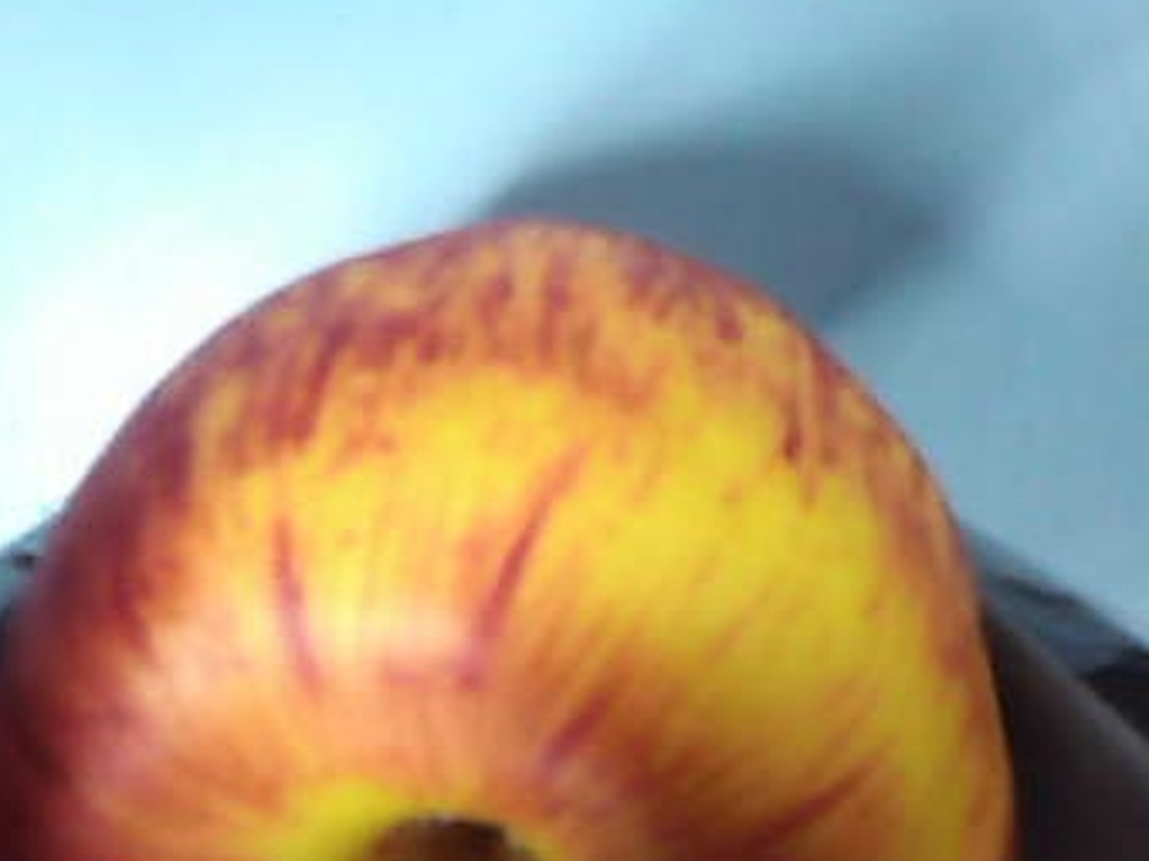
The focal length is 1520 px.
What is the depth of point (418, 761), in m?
0.081
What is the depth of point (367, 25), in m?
0.156
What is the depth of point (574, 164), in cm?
15.7
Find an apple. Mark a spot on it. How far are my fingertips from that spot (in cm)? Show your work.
Where the fingertips would meet: pixel (496, 547), depth ≈ 13.4 cm
Apple: pixel (513, 594), depth ≈ 8.0 cm
Ahead = object depth - fingertip depth = 8.0 - 13.4 = -5.4 cm
Right of the fingertips ≈ 0.1 cm
Down from the fingertips ≈ -0.8 cm
Total distance = sqrt(ahead^2 + right^2 + down^2) = sqrt((-5.4)^2 + 0.1^2 + (-0.8)^2) = 5.5 cm
